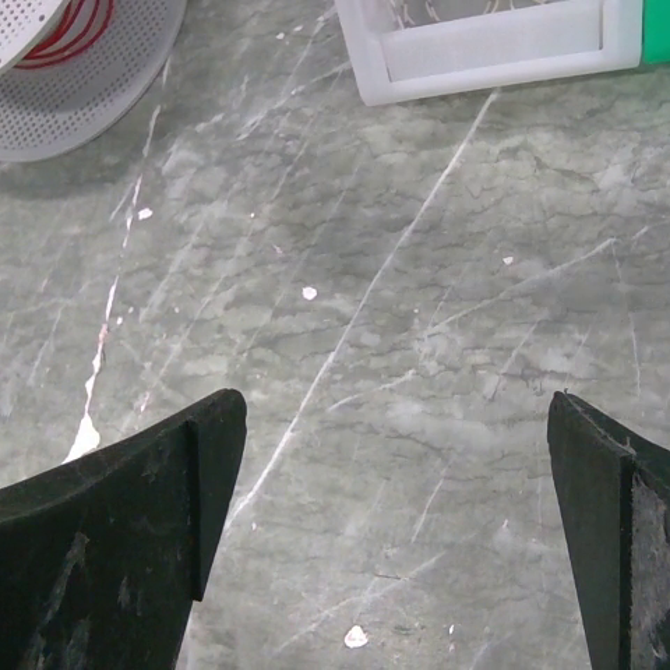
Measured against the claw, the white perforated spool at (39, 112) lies left.
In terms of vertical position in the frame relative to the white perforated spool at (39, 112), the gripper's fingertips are further down.
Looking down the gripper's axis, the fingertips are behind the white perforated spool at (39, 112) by 25.1 centimetres.
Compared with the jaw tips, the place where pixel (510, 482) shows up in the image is lower.
